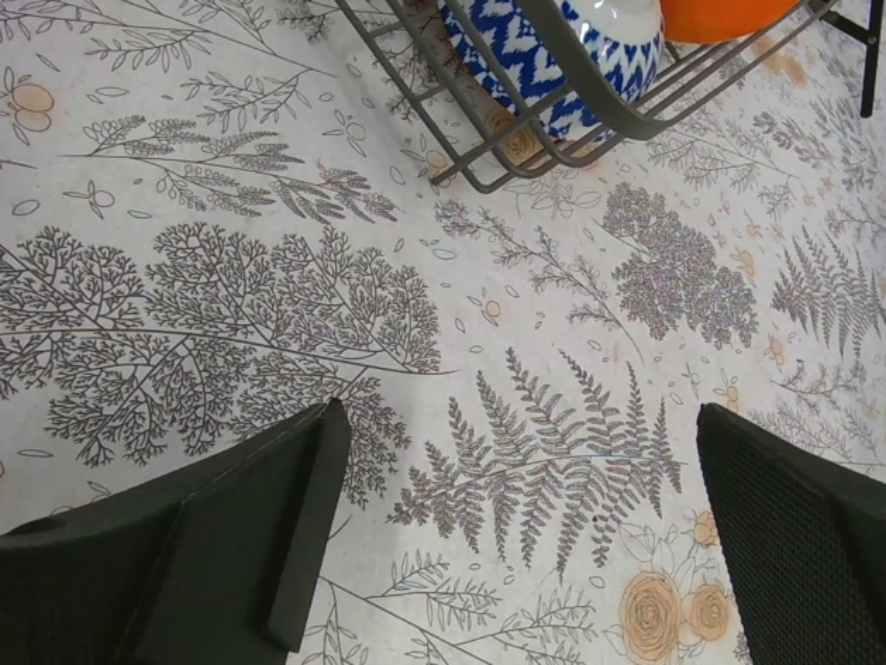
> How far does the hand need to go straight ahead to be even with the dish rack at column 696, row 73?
The forward distance from the fingertips along the gripper's pointing direction to the dish rack at column 696, row 73 is 311 mm.
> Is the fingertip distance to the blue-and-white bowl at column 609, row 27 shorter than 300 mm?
Yep
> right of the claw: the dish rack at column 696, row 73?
Yep
